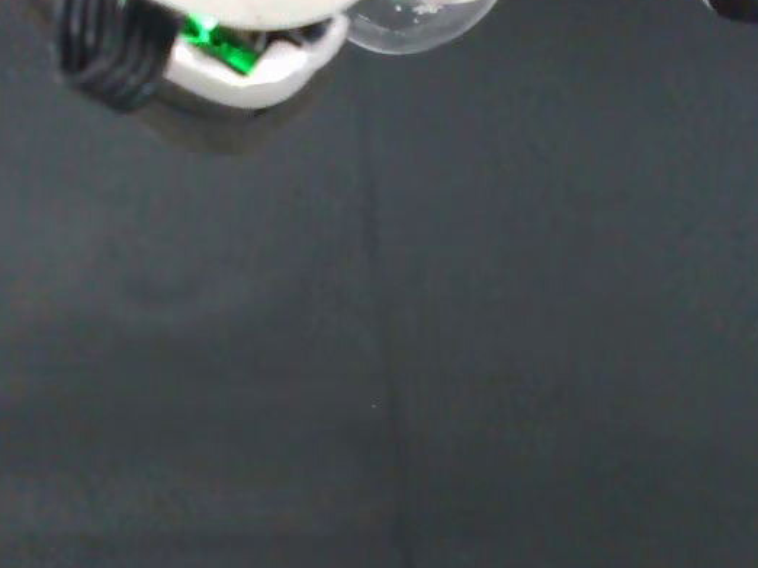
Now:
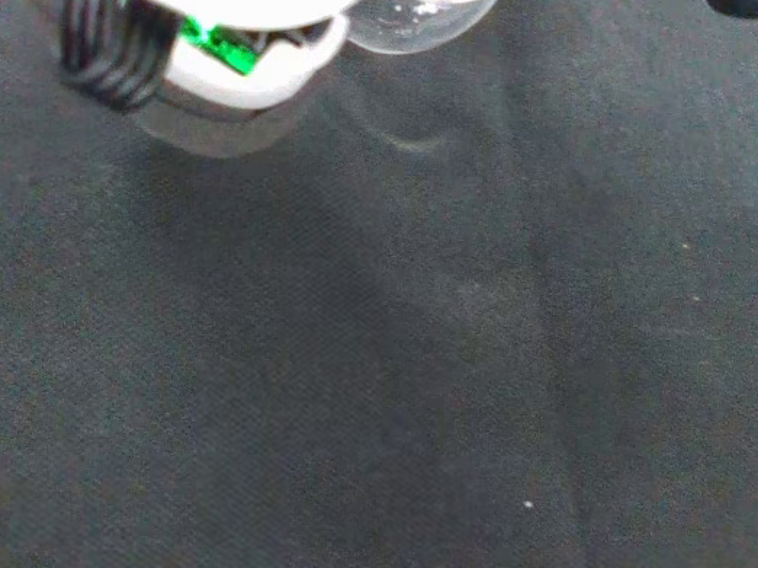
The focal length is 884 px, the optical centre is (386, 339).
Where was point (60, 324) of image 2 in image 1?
[221, 345]
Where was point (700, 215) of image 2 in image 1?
[455, 301]
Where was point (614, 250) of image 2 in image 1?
[418, 316]
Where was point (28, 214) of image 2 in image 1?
[209, 310]
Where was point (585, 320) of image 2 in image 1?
[404, 341]
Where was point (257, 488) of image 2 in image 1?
[285, 395]
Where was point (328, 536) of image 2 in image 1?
[309, 410]
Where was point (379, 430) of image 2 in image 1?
[326, 378]
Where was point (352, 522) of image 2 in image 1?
[316, 406]
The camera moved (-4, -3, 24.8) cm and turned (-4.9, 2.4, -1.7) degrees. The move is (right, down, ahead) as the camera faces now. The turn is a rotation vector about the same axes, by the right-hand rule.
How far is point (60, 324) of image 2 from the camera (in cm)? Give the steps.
Same point in image 1: (221, 345)
Lens distortion: small
With the camera's turn undone = (221, 345) rotated by (4.9, -2.4, 1.7) degrees = (183, 263)
Disparity in x = 183 - 60 = 123 px
Pixels from centre = 183 - 386 = -203 px
Depth = (focal length * move right - pixels from centre * move ahead) / disparity = (884 * (-4) - (-203) * 24.8) / 123 = (-3536 - (-5034.4)) / 123 = 1498.4 / 123 = 12.2 cm
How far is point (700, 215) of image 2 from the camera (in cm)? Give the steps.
Same point in image 1: (455, 301)
Lens distortion: small
With the camera's turn undone = (455, 301) rotated by (4.9, -2.4, 1.7) degrees = (420, 227)
Disparity in x = 420 - 700 = -280 px
Pixels from centre = 420 - 386 = 34 px
Depth = (focal length * move right - pixels from centre * move ahead) / disparity = (884 * (-4) - 34 * 24.8) / (-280) = (-3536 - 843.2) / (-280) = -4379.2 / (-280) = 15.6 cm
